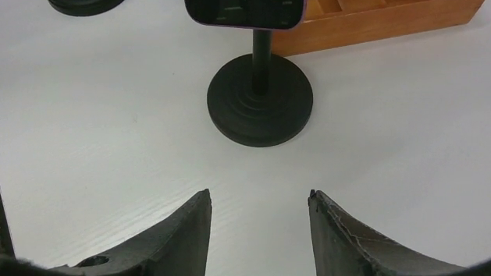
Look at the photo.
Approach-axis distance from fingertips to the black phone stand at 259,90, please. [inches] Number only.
7.3
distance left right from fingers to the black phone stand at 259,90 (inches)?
left by 0.1
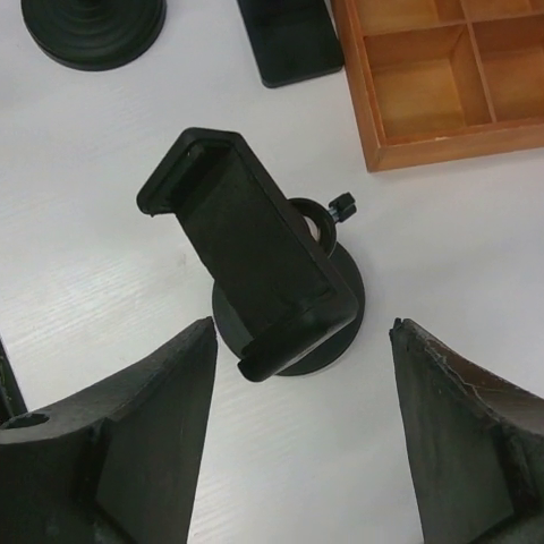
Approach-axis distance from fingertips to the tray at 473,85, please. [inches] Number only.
10.5
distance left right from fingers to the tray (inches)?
right by 5.0
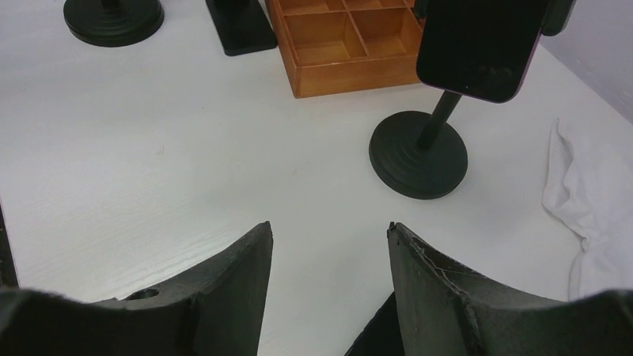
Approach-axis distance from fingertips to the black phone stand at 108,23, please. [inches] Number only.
13.3
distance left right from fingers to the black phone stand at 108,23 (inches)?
left by 10.8
